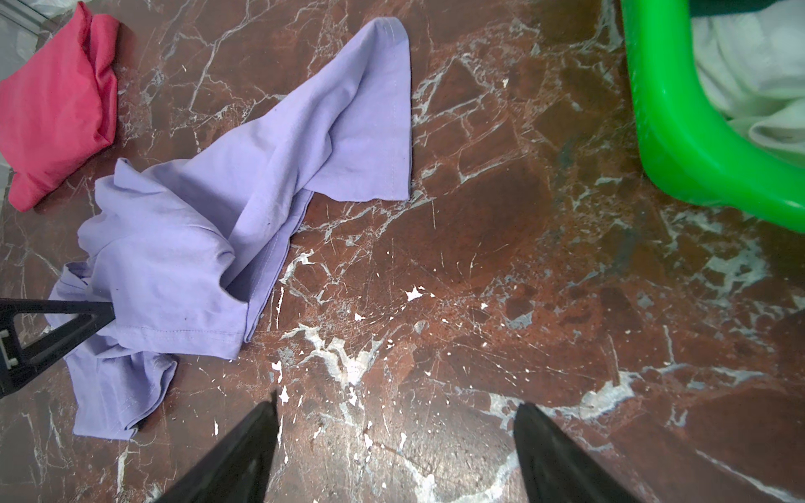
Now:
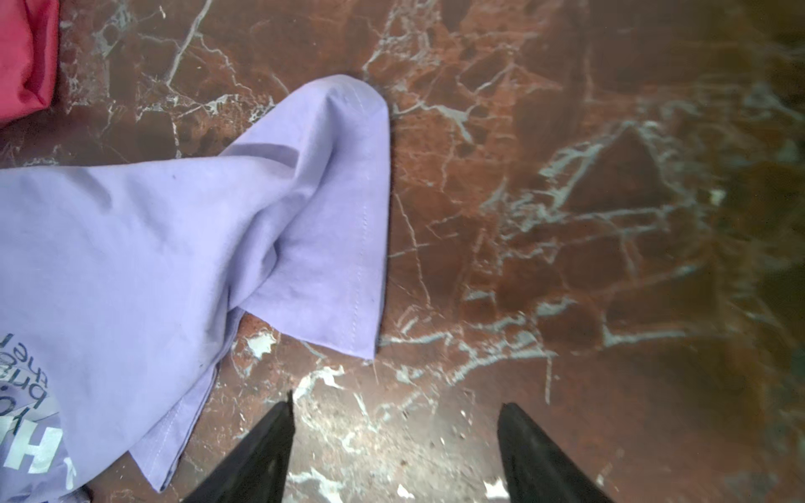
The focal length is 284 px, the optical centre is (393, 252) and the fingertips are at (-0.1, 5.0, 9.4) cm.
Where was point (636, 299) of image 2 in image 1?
[473, 152]
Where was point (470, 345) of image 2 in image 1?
[386, 209]
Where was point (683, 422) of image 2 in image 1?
[510, 213]
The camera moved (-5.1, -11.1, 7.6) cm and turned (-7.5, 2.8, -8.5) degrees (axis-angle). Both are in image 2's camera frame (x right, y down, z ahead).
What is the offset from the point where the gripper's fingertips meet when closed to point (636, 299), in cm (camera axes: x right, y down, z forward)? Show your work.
Match in image 1: (473, 152)
Lens distortion: small
Without the rotation = (473, 152) rotated by (7.5, -2.8, 8.5) degrees = (479, 123)
Shift in y = 123 - 299 = -176 px
Pixels from centre = 123 - 252 = -129 px
Depth = (focal length × move down - pixels from centre × move ahead) / shift = (284 × (-11.1) - (-129) × 7.6) / (-176) = (-3152.4 - (-980.4)) / (-176) = -2172 / (-176) = 12.3 cm
Right of the camera ≈ 10.6 cm
Down from the camera ≈ 1.9 cm
Offset = (right, down, depth) - fingertips = (10.6, 1.9, 12.3) - (-0.1, 5.0, 9.4) = (10.7, -3.1, 2.9) cm
Between the fingers? no
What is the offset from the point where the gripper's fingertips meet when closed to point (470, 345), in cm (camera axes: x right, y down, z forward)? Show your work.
Match in image 1: (386, 209)
Lens distortion: small
Without the rotation = (386, 209) rotated by (7.5, -2.8, 8.5) degrees = (381, 168)
Shift in y = 168 - 345 = -177 px
Pixels from centre = 168 - 252 = -84 px
Depth = (focal length × move down - pixels from centre × move ahead) / shift = (284 × (-11.1) - (-84) × 7.6) / (-177) = (-3152.4 - (-638.4)) / (-177) = -2514 / (-177) = 14.2 cm
Right of the camera ≈ 3.8 cm
Down from the camera ≈ 4.4 cm
Offset = (right, down, depth) - fingertips = (3.8, 4.4, 14.2) - (-0.1, 5.0, 9.4) = (3.9, -0.6, 4.8) cm
Between the fingers? no
